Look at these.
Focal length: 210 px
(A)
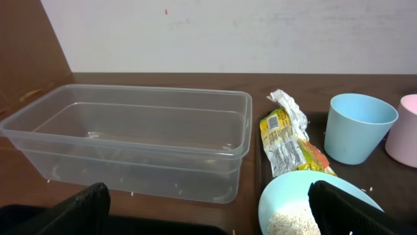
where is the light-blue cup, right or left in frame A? right
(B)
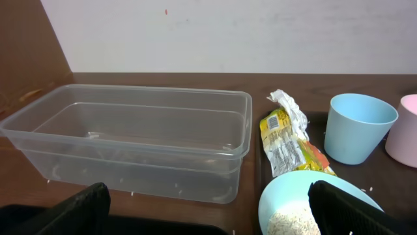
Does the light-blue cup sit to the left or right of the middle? right
